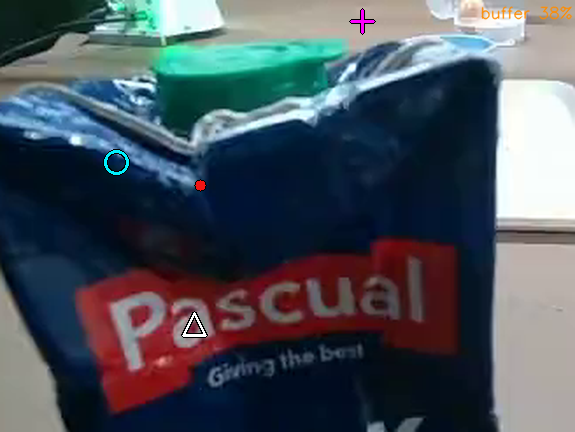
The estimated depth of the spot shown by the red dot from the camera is 8.5 centimetres.
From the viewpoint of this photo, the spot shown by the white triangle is 9.4 centimetres away.
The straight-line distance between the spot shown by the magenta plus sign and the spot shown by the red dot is 122.8 centimetres.
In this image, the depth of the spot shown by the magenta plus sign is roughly 125.3 centimetres.
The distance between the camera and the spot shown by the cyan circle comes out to 8.5 centimetres.
